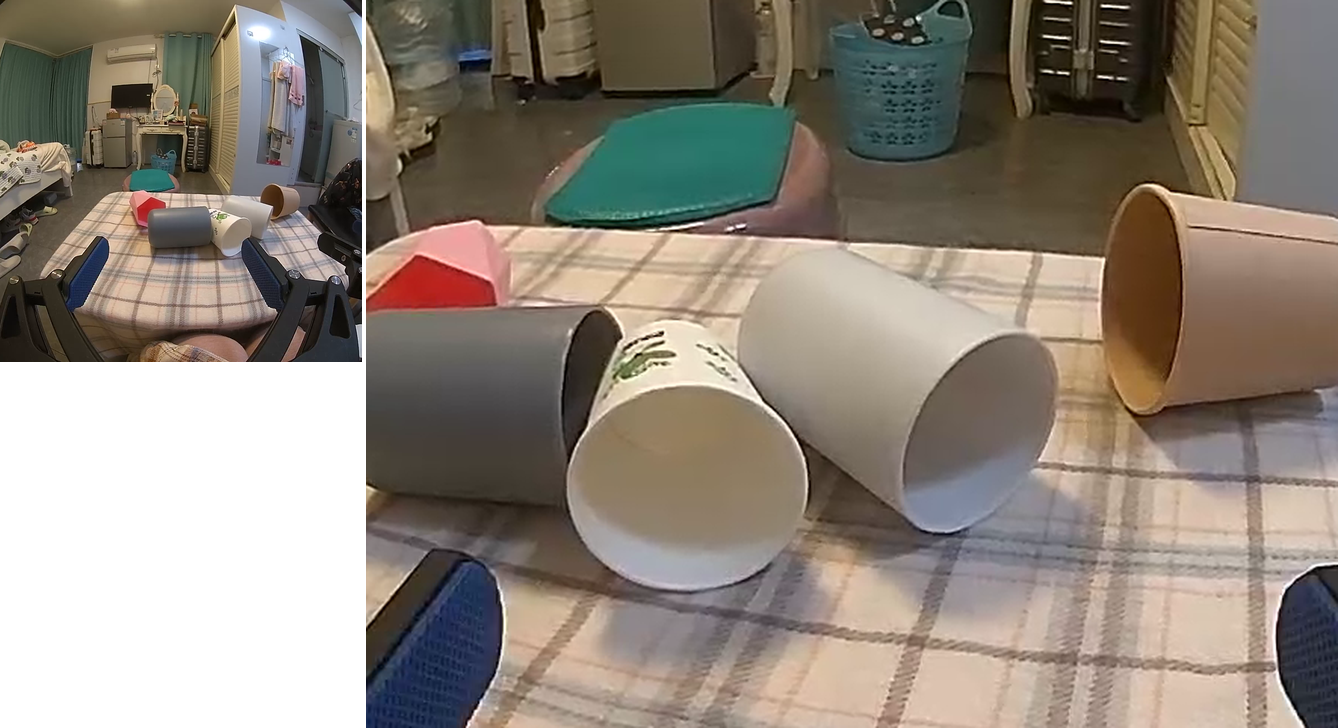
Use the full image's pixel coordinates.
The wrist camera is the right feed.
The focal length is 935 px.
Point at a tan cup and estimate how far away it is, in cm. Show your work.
Pixel: (1239, 300)
Endpoints: (1232, 203), (1240, 402)
Size in pixels = √((1240 − 1232)² + (402 − 203)²) = 199 px
True size ≈ 7.5 cm
Depth = focal length × true size / size in pixels = 935 × 7.5 / 199 = 35.2 cm
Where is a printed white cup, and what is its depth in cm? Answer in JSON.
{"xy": [688, 468], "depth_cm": 26.7}
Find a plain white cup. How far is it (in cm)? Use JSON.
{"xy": [902, 388], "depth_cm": 27.8}
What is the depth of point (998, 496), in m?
0.313
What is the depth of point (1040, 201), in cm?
199.0
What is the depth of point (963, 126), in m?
2.466
